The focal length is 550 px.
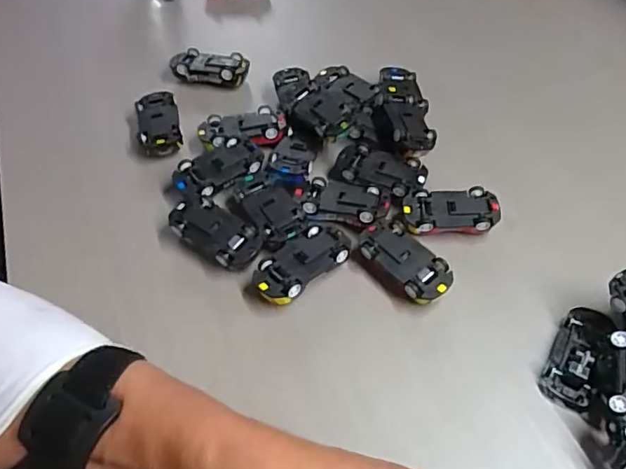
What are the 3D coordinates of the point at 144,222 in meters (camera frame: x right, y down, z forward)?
(-0.113, -0.008, 0.381)

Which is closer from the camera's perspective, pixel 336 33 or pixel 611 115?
pixel 611 115

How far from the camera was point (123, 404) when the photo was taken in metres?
0.232

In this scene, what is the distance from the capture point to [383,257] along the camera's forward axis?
343mm

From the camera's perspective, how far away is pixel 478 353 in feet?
1.024

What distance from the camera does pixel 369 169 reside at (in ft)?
1.286

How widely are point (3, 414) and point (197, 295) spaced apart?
124 millimetres

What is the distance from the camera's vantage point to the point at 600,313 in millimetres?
321

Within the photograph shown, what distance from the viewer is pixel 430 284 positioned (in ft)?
1.076

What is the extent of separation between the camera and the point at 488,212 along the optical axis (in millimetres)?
361

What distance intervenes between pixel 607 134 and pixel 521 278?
0.993 ft

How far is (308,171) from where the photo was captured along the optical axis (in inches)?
15.14

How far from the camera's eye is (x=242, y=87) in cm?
47.6

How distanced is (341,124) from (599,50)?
323mm

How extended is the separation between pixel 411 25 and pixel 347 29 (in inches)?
4.71

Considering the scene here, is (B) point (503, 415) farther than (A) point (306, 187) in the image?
No

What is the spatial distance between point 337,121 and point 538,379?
217 millimetres

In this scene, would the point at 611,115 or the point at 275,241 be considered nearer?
the point at 275,241

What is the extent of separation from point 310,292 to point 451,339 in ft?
0.297

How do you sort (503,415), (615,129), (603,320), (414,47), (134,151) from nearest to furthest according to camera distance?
(503,415) → (603,320) → (134,151) → (615,129) → (414,47)

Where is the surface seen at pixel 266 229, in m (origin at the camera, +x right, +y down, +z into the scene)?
(-0.029, -0.003, 0.356)

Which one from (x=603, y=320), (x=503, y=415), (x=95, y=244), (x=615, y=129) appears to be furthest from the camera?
(x=615, y=129)

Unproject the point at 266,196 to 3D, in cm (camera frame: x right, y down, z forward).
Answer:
(-3.1, -2.5, 37.4)
